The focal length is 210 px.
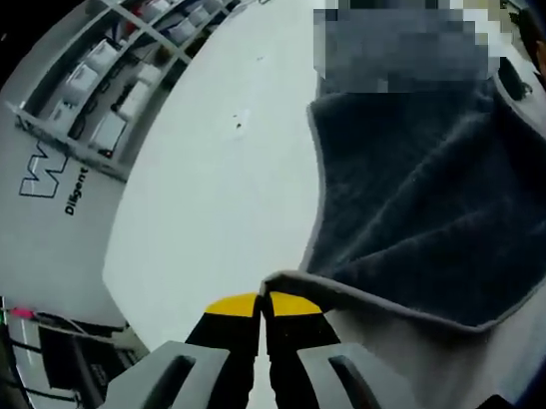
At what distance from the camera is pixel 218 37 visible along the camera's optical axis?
2.666ft

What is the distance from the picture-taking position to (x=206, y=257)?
300 mm

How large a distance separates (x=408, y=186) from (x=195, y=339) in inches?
6.87

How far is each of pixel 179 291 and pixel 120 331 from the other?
2.312 meters

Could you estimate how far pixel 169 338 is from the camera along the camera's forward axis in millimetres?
287

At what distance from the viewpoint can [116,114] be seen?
1.620 m

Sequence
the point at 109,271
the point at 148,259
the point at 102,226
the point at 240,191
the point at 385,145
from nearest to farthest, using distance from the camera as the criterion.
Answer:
the point at 385,145 < the point at 240,191 < the point at 148,259 < the point at 109,271 < the point at 102,226

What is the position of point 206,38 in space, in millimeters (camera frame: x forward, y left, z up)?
(2554, 1045, 2716)

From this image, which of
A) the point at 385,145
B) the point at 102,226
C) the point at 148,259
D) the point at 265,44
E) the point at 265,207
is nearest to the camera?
the point at 385,145

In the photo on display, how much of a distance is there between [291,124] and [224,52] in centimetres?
58.5

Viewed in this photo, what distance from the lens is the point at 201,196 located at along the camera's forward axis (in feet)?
1.178

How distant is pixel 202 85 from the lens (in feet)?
1.917

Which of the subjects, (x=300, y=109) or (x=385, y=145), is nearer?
(x=385, y=145)

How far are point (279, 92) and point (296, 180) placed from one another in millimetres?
190

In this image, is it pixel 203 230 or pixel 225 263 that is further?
pixel 203 230

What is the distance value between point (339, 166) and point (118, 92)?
2790mm

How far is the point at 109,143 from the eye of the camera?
1534 millimetres

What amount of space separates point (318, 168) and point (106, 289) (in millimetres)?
2528

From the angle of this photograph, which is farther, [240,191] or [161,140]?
[161,140]

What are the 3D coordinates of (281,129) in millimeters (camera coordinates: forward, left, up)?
(305, -14, 113)

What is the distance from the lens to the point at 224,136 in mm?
385

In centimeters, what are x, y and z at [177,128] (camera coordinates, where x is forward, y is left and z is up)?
(55.4, 28.1, 22.6)

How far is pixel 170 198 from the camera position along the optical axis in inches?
16.72
